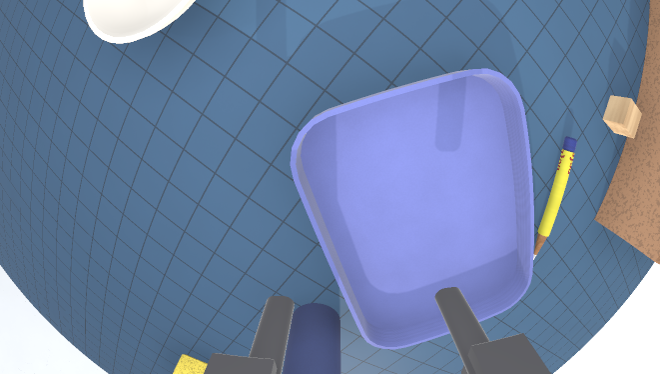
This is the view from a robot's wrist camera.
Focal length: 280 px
the spot at column 183, row 272 distance from viewpoint - 6.5 inches
the tray at pixel column 421, row 201 distance to camera - 5.6 inches
viewer distance to the cylinder at pixel column 313, row 363 - 4.9 inches
